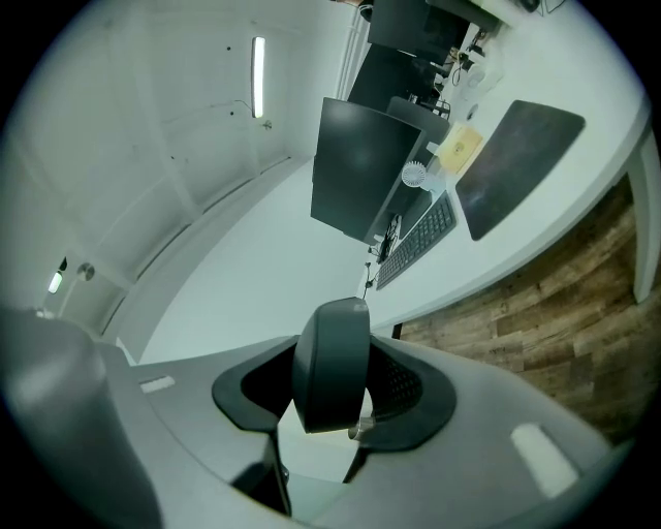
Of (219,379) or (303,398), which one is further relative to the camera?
(303,398)

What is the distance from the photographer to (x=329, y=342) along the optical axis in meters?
0.076

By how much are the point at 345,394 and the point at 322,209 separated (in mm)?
660

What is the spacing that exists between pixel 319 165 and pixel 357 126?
0.188 metres

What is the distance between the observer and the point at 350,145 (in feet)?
1.354

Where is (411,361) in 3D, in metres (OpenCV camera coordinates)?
(0.039, 0.049, 0.064)

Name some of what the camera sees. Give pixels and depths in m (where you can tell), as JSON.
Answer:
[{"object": "dark grey mouse", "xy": [332, 367], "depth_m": 0.070}, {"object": "keyboard", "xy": [417, 241]}]

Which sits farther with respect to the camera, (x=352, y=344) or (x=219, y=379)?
(x=352, y=344)

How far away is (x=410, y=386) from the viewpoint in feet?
0.185

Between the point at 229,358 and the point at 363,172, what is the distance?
1.820ft

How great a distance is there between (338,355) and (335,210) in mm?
625

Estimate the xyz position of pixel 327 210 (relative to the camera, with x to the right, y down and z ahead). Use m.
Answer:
(-0.019, -0.221, 0.651)

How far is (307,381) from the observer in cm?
6.7

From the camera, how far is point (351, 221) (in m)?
0.658

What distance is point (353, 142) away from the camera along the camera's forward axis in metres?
0.402

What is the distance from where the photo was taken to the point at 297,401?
0.070 m

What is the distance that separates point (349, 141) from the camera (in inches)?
15.86

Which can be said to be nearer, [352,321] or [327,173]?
[352,321]
